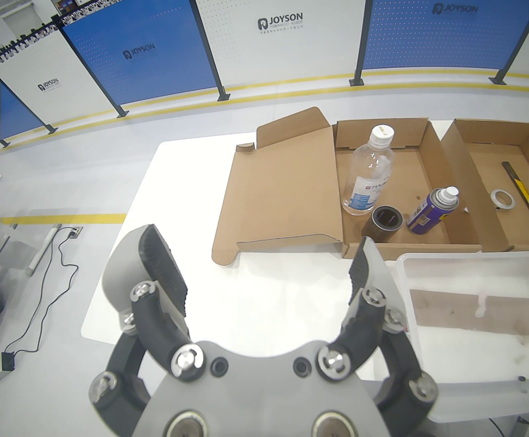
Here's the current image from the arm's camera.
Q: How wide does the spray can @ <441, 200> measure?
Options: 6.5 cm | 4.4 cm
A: 4.4 cm
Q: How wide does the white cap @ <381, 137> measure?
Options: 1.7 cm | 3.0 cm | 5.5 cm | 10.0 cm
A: 3.0 cm
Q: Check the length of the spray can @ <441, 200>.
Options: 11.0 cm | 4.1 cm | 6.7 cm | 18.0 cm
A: 11.0 cm
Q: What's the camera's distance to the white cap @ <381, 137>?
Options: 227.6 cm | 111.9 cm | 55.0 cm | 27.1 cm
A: 27.1 cm
